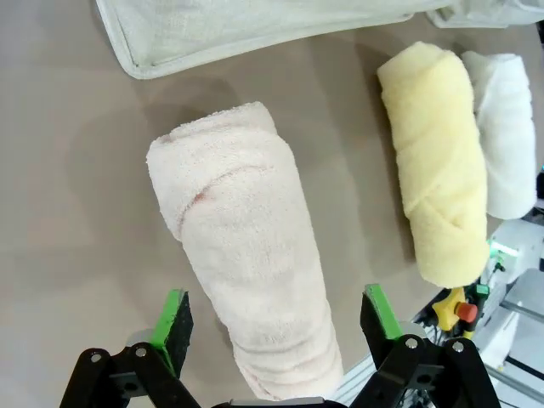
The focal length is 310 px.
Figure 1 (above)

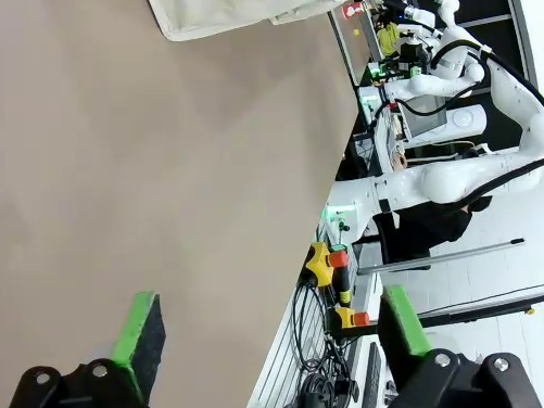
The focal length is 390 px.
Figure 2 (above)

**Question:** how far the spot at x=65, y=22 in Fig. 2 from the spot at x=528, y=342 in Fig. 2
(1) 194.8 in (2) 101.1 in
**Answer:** (2) 101.1 in

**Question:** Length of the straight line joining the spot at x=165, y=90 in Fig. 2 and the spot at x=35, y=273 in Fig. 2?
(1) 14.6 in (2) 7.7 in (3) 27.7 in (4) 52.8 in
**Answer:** (2) 7.7 in

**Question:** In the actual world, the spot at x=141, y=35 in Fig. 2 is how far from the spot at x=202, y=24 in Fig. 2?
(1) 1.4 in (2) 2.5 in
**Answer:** (2) 2.5 in

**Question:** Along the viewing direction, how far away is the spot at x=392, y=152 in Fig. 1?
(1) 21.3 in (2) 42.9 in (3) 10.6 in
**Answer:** (3) 10.6 in

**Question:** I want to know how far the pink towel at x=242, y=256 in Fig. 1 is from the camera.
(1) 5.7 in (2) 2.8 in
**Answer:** (1) 5.7 in

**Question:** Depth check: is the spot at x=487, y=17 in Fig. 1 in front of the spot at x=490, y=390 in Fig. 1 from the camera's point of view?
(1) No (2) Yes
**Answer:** (1) No

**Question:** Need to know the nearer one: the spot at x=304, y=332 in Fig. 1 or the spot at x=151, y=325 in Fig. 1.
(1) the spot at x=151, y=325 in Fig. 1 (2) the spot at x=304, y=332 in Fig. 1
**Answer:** (2) the spot at x=304, y=332 in Fig. 1

